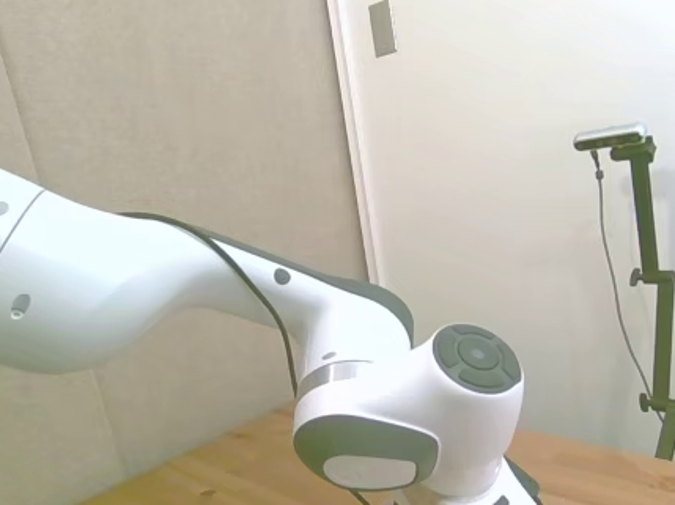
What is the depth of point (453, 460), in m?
0.478
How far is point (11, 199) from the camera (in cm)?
35.0
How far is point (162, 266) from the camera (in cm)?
40.7
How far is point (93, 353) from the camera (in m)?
0.378
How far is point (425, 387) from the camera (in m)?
0.443
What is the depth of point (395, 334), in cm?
51.7
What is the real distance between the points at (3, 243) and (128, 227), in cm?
7.8
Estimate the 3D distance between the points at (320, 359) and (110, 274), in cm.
17.1
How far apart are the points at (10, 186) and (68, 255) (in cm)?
5.2
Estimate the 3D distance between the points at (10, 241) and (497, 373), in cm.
31.7
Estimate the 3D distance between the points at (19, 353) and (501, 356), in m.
0.309
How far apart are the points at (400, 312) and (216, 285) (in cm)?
15.7
